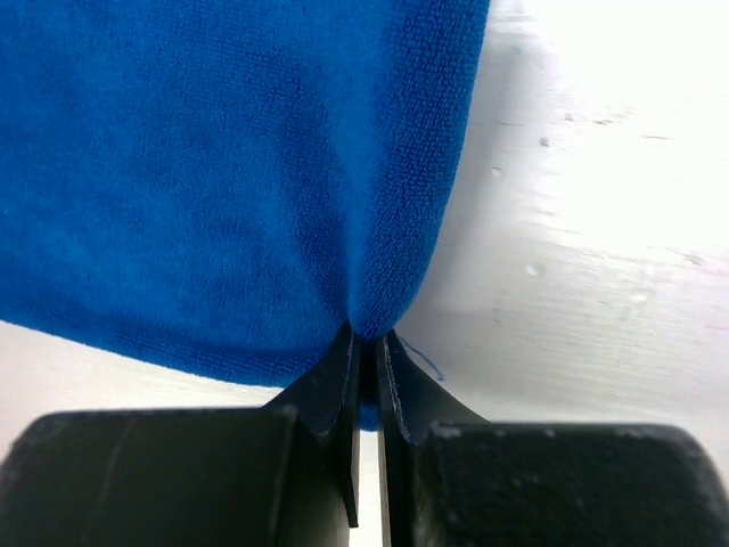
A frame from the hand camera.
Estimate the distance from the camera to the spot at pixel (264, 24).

0.111 m.

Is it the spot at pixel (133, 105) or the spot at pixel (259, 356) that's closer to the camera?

The spot at pixel (133, 105).

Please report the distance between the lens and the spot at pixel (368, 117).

0.108 m.

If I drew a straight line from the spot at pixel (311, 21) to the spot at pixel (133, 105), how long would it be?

0.059 m.

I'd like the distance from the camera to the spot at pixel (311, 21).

0.108 m.

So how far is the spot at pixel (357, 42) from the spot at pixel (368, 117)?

0.017 m.

